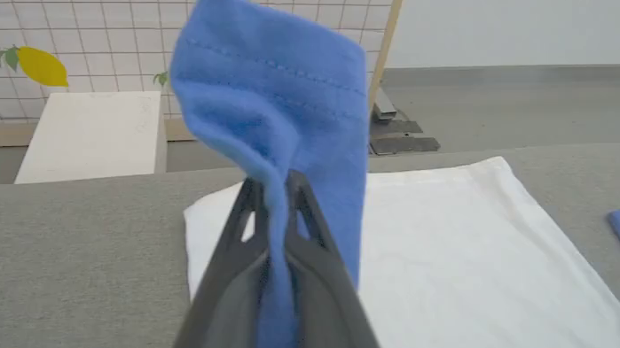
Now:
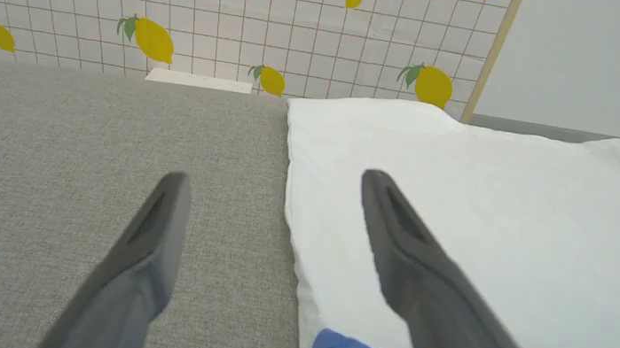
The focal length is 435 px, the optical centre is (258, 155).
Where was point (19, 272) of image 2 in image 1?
out of view
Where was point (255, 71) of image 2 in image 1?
[159, 78]
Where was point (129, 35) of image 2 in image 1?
[13, 66]
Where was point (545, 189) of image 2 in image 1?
[431, 256]
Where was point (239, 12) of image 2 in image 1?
[128, 25]
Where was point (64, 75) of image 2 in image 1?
out of view
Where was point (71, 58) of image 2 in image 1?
out of view
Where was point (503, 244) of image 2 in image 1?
out of view
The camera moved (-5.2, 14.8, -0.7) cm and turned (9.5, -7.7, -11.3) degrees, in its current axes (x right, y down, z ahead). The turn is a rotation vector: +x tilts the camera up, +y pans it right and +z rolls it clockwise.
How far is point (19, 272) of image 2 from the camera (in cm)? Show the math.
Same point in image 1: out of view, so can't triangulate
Depth by eye ≈ 21.1 cm
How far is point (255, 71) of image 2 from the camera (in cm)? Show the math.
Same point in image 1: (159, 78)
Lens distortion: small
Corrected for the turn = (159, 78) rotated by (-9.5, 7.7, 11.3) degrees = (229, 140)
Shift in y = 140 - 71 = 69 px
Pixels from centre = 140 - 155 = -15 px
Depth = (focal length * move down - pixels from centre * move ahead) / shift = (435 * 14.8 - (-15) * (-0.7)) / 69 = (6438 - 10.5) / 69 = 6427.5 / 69 = 93.2 cm
